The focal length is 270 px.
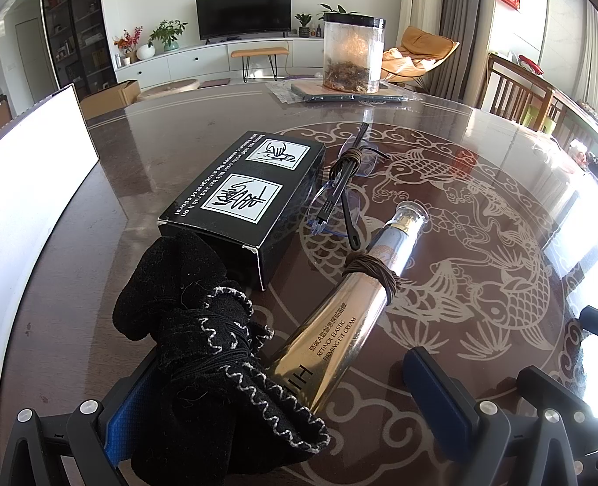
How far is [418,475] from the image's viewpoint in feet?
0.241

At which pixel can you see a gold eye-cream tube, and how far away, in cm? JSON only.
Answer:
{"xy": [351, 301], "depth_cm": 11.2}

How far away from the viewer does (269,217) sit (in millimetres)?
121

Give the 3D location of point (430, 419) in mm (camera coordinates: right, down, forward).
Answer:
(49, 62, 73)

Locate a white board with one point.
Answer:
(9, 213)

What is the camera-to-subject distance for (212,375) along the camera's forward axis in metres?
0.069

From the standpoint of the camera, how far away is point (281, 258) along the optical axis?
14.6cm

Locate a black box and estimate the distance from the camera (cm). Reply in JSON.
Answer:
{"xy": [246, 196], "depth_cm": 12.9}

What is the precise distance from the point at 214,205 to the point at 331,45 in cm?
32.5

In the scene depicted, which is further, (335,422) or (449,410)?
(335,422)

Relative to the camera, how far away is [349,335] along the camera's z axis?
0.104 m

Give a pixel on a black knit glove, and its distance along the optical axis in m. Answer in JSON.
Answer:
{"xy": [211, 358], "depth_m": 0.074}

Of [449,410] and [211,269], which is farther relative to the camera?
[211,269]

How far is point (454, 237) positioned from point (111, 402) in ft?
0.677

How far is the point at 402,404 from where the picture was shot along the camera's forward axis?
9.7 centimetres

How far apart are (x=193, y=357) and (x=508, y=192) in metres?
0.305

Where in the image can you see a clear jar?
(353, 53)

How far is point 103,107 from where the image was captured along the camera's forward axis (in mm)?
1870

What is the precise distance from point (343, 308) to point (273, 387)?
0.159 feet

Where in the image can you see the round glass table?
(491, 240)

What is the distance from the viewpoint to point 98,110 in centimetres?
187.2

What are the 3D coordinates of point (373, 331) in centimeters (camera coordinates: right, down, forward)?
(3.6, 4.2, 12.1)
